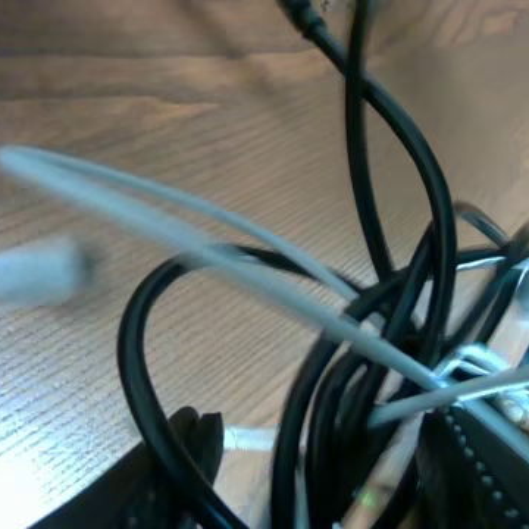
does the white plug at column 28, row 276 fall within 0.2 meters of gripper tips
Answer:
yes
